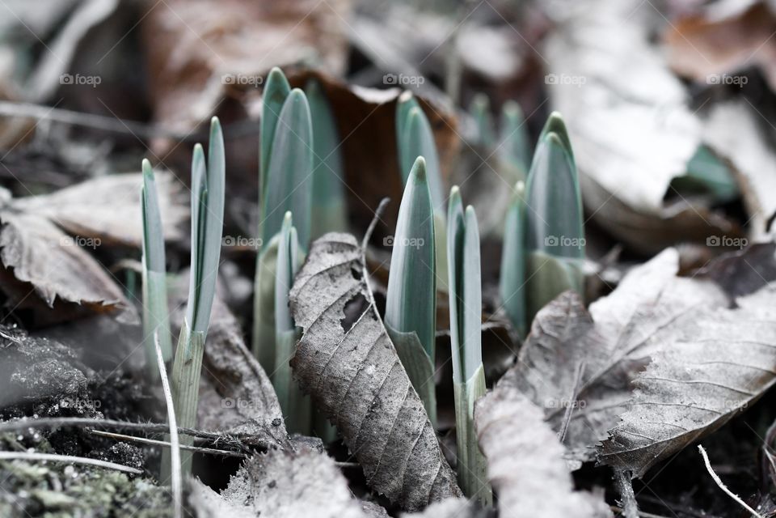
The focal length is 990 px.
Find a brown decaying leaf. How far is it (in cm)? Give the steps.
Location: (363, 379)
Opposite edges: (312, 245), (421, 507)
Apparent span = sqrt((421 - 312)^2 + (507 - 245)^2) = 284 px
Physical span: about 6.5 cm
Distance from the camera = focal length * physical span / apparent span = 990 * 6.5 / 284 = 22.7 cm
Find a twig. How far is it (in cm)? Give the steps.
Location: (166, 444)
Opposite edges: (89, 431), (247, 456)
Apparent span = sqrt((247 - 89)^2 + (456 - 431)^2) = 160 px
Physical span: about 3.5 cm
Distance from the camera = focal length * physical span / apparent span = 990 * 3.5 / 160 = 21.7 cm
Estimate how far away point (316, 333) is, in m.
0.228
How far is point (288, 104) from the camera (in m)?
0.235
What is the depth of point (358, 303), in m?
0.241
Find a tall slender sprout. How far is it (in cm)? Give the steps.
Location: (199, 280)
Opposite edges: (182, 472), (216, 117)
Apparent span = sqrt((216 - 182)^2 + (472 - 117)^2) = 357 px
Physical span: about 7.9 cm
Distance from the camera = focal length * physical span / apparent span = 990 * 7.9 / 357 = 21.9 cm
